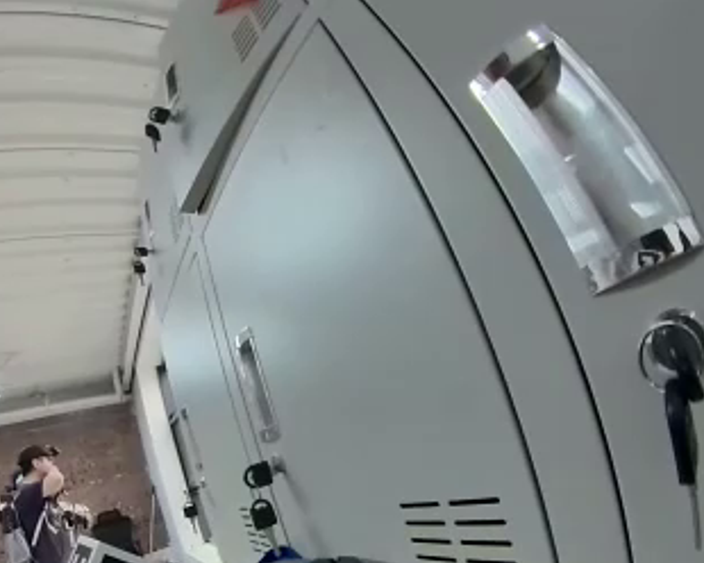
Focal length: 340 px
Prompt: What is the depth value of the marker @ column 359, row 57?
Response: The camera can't see the marker from here.

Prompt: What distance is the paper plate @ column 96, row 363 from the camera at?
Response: There isn't a paper plate in this view.

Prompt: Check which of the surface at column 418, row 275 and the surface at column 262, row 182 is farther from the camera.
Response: the surface at column 262, row 182

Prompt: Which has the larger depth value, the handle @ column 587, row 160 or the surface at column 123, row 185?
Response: the surface at column 123, row 185

